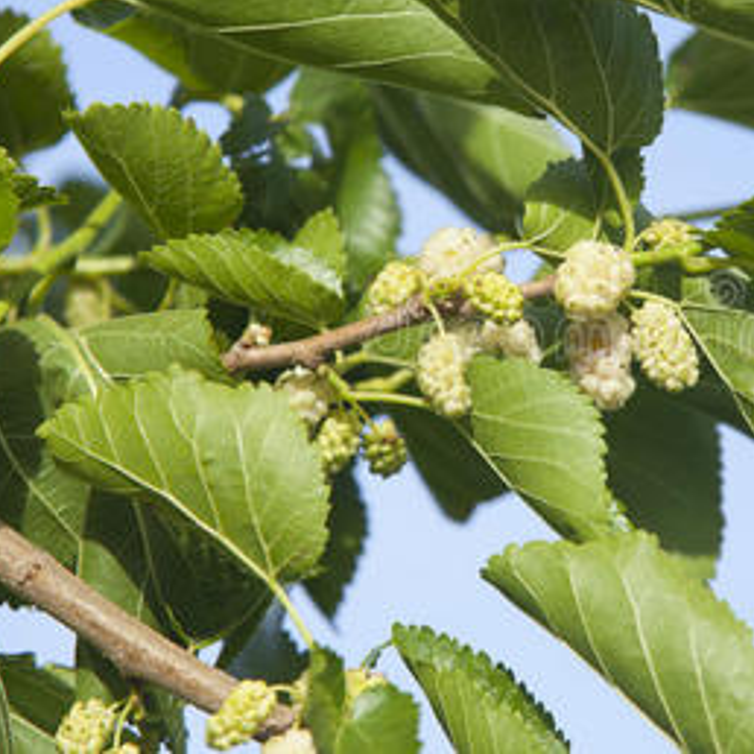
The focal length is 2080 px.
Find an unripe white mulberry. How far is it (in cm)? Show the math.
Pixel: (600, 360)
Endpoints: (591, 320), (612, 407)
Span in the image = √((612 − 591)² + (407 − 320)²) = 89 px
Physical span ≈ 1.9 cm
Depth = focal length × physical span / span in the image = 2080 × 1.9 / 89 = 44.4 cm
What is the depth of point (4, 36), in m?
0.510
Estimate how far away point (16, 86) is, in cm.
51.6
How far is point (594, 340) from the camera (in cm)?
44.4
